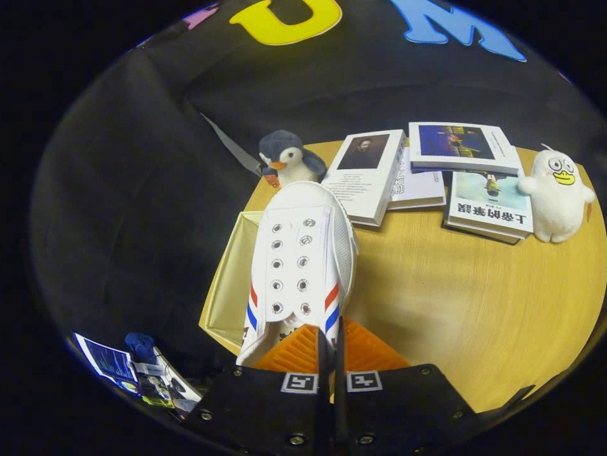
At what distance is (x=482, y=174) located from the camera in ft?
0.901

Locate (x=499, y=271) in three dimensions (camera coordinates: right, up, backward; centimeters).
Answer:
(35.2, -8.8, -24.3)

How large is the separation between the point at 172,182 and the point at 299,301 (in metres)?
0.921

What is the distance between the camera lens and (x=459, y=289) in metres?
0.275

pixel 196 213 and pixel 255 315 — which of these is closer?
pixel 255 315

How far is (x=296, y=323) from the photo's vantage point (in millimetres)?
128

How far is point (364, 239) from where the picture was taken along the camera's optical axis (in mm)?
421

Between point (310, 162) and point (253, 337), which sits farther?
point (310, 162)

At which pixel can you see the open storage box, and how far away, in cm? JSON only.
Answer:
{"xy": [231, 285], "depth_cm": 35.6}

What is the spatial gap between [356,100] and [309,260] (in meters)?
0.616

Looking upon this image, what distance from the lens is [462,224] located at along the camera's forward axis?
0.285 metres

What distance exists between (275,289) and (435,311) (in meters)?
0.309

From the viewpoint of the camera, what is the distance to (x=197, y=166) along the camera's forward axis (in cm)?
84.3

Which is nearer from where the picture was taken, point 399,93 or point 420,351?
point 420,351

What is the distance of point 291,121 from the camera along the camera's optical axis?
689 millimetres

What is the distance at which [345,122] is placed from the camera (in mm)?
605

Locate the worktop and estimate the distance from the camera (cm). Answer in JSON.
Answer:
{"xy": [477, 303], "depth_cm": 24.2}

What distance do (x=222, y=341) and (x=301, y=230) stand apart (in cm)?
50.8

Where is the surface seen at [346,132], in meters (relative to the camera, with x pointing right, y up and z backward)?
(0.137, 0.387, -0.644)
